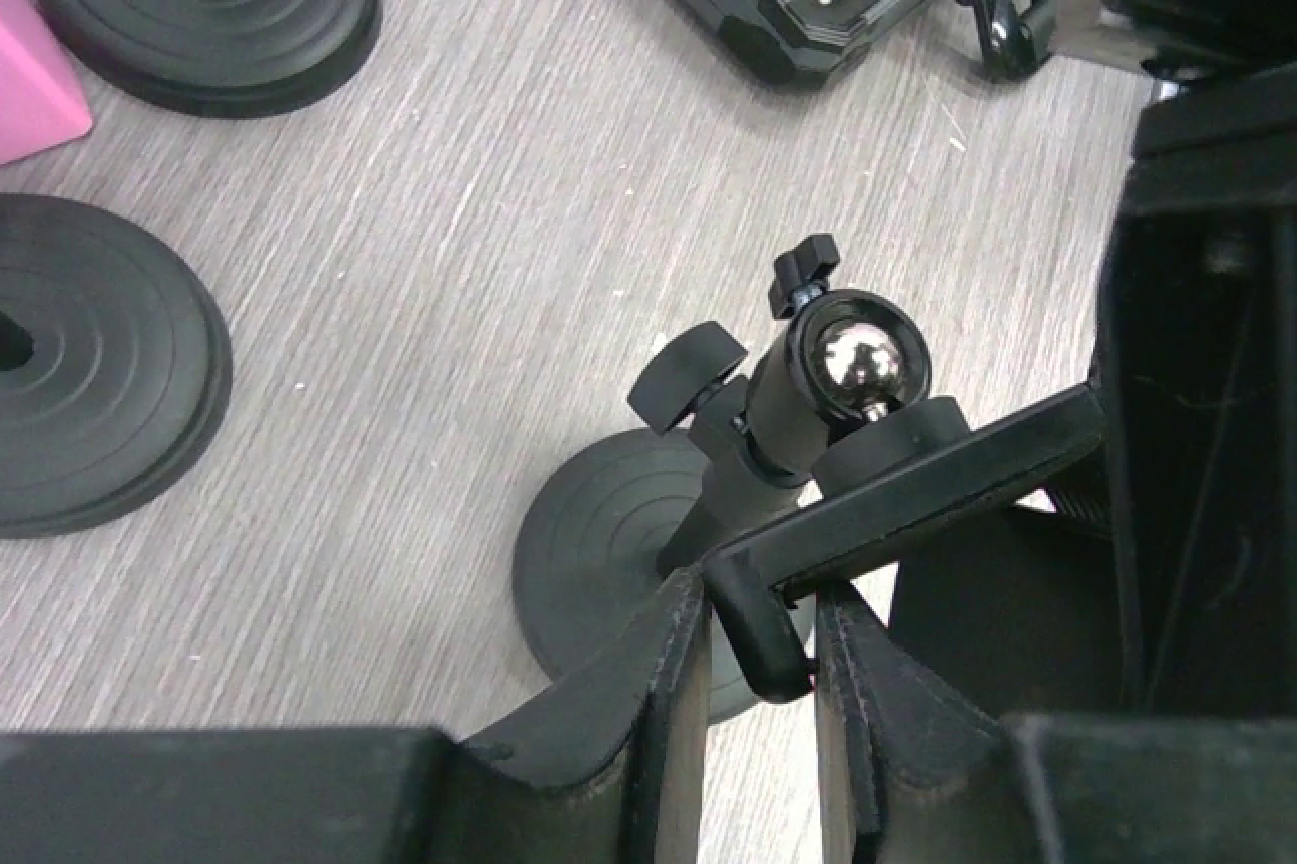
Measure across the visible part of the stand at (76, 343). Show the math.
Real size ≈ 10.8 cm
Opposite edges: (76, 203), (76, 530)
Apparent size = 530 - 203 = 327 px
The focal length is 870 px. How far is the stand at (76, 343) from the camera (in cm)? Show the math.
Distance from the camera = focal length × real size / apparent size = 870 × 10.8 / 327 = 28.7 cm
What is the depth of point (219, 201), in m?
0.309
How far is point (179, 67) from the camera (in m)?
0.299
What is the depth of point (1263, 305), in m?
0.073
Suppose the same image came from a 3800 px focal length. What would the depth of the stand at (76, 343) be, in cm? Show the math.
Distance from the camera = focal length × real size / apparent size = 3800 × 10.8 / 327 = 125.5 cm
